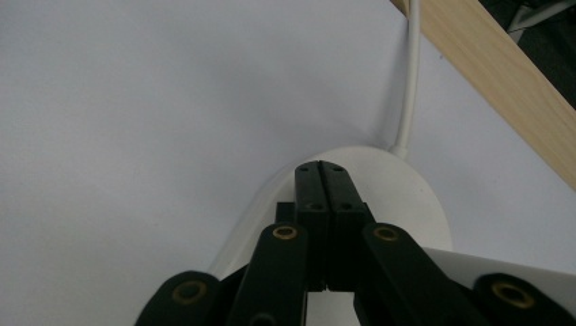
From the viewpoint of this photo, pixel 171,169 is 133 millimetres away.
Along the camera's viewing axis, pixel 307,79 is 161 millimetres out.
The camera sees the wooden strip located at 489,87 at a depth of 209 millimetres.
